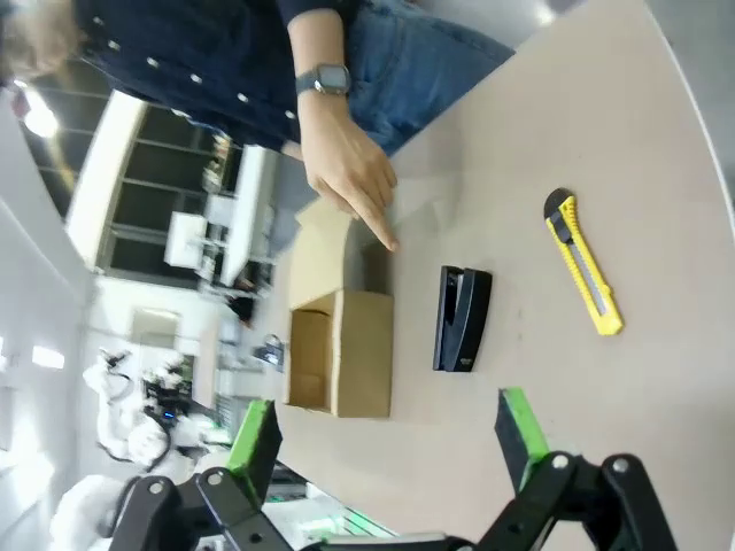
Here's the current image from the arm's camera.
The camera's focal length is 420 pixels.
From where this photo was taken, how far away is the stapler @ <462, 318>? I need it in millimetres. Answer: I'd say 426 millimetres.
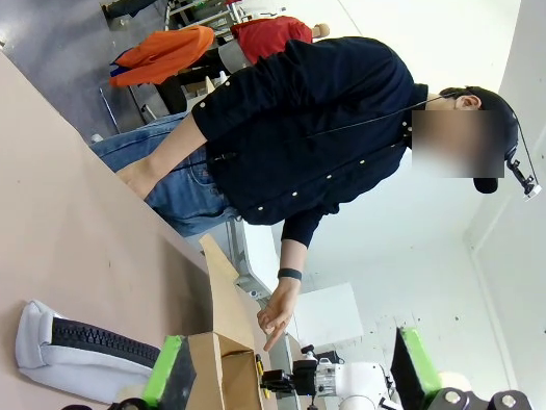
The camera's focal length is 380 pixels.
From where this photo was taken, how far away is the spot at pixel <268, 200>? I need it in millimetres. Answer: I'd say 865 millimetres.
